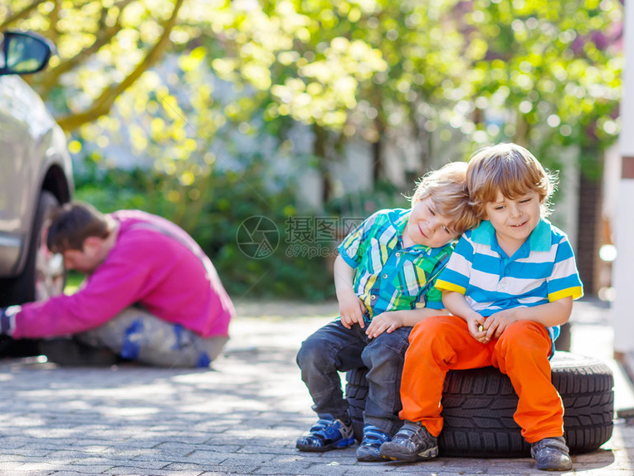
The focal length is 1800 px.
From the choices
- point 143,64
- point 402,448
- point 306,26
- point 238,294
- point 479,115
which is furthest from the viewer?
point 479,115

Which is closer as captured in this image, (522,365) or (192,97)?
(522,365)

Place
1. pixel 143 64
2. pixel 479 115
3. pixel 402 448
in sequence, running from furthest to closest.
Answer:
1. pixel 479 115
2. pixel 143 64
3. pixel 402 448

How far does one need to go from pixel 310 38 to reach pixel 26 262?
9.23 m

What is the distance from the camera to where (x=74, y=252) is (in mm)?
9848

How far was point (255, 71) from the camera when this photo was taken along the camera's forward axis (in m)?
18.0

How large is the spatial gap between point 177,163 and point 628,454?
16.6 metres

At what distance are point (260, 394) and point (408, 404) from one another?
311 centimetres

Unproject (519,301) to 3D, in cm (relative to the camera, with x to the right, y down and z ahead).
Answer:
(65, 21, 581)

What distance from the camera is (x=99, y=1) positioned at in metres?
14.6

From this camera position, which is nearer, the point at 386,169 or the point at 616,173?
the point at 386,169

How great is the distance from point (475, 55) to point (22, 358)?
17154 mm

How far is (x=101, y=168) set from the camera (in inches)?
1149

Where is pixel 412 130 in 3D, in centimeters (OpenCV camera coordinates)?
(127, -142, 2387)

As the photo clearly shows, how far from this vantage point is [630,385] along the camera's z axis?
899 centimetres

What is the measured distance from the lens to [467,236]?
5.92 meters

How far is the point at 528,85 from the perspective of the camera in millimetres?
23556

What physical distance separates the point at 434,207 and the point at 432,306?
0.43m

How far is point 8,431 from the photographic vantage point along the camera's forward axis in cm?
646

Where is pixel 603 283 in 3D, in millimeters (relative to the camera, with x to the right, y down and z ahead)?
(4333, 690, 27305)

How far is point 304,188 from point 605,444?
1951 centimetres

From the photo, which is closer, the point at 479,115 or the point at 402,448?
the point at 402,448

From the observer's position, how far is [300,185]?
25.0 metres
